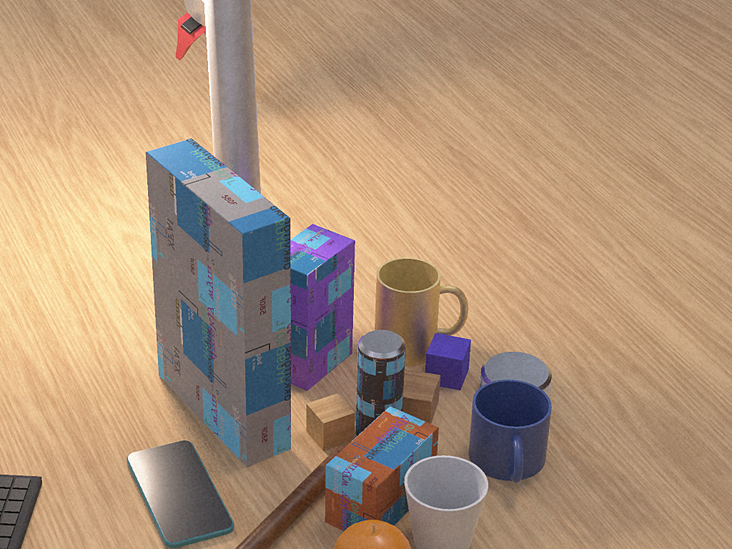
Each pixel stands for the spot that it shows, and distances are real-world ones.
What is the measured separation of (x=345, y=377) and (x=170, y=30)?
1035mm

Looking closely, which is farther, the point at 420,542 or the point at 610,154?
the point at 610,154

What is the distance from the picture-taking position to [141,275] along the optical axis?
2093mm

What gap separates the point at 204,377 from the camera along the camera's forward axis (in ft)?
5.891

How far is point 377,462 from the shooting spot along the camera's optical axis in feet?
5.444

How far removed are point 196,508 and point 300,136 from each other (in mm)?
865

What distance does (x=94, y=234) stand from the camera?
7.135 feet

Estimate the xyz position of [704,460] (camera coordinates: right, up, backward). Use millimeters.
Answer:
(388, -214, -1803)

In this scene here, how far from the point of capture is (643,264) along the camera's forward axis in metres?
2.148

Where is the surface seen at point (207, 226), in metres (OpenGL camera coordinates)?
(-0.168, 0.050, -1.665)

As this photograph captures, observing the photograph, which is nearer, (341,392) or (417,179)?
(341,392)

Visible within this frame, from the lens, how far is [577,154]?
7.876ft

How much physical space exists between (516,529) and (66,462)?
50.9 cm

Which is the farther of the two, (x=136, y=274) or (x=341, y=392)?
(x=136, y=274)

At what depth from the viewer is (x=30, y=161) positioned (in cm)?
234.1

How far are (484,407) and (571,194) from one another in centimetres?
59.0

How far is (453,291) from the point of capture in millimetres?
1918
